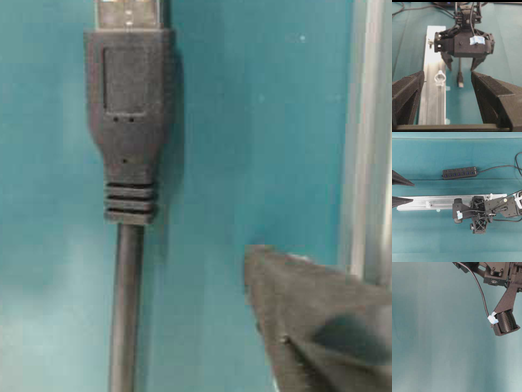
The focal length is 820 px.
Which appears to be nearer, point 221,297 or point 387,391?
point 387,391

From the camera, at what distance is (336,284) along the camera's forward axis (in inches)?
4.93

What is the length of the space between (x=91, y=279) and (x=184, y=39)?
0.169 feet

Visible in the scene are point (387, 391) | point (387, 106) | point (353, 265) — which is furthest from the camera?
point (353, 265)

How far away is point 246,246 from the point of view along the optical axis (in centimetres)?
16.6

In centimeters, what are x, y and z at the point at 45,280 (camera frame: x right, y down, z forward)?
(-3.1, 1.7, 16.6)

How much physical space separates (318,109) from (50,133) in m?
0.051

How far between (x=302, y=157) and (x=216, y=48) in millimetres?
27

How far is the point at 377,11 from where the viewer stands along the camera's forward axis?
140 mm

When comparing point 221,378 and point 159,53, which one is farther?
point 221,378

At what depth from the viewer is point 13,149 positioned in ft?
0.514

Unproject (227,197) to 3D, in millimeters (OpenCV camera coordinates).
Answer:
(6, 0, 163)

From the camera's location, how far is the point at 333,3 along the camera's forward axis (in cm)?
15.3

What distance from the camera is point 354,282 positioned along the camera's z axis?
126 mm

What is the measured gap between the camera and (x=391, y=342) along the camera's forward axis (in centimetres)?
10.0

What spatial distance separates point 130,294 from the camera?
0.165 metres

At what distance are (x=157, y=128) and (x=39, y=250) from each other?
0.121 feet

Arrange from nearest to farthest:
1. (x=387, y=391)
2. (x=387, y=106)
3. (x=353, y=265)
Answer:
(x=387, y=391)
(x=387, y=106)
(x=353, y=265)

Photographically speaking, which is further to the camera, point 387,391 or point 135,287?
point 135,287

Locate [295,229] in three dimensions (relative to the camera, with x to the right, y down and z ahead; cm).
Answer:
(2.0, 0.7, 16.6)

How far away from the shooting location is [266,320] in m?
0.145

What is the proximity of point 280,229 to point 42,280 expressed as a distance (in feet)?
0.162
